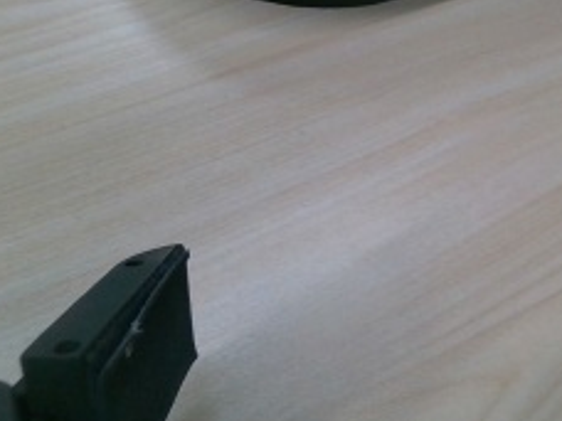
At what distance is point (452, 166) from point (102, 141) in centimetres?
10.5

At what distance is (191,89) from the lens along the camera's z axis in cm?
17.0

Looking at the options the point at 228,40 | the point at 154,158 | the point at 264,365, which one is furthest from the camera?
the point at 228,40

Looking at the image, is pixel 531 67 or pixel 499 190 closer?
pixel 499 190

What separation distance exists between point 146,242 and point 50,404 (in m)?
0.079

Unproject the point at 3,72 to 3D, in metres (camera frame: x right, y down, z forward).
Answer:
(-0.080, -0.040, 0.165)

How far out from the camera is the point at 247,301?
139 mm

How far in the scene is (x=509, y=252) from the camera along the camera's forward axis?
0.154 meters

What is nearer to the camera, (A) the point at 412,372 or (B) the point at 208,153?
(A) the point at 412,372

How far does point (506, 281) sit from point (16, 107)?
14.9 centimetres

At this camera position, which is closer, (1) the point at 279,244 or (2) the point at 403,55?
(1) the point at 279,244

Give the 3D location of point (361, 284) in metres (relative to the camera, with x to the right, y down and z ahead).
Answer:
(0.022, 0.020, 0.144)

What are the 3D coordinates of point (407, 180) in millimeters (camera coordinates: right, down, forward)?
(39, -9, 163)

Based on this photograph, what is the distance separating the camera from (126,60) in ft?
0.567

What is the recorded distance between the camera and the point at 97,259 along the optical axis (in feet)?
0.460

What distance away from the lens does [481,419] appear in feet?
0.425

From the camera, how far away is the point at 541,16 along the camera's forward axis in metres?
0.210

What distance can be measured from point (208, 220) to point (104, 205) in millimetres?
27

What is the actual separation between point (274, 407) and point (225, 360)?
0.016 meters

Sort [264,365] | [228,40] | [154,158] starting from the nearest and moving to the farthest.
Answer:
[264,365], [154,158], [228,40]

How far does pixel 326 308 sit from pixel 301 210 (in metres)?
0.030

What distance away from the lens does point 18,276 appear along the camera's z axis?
0.446ft

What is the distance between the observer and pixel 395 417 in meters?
0.128
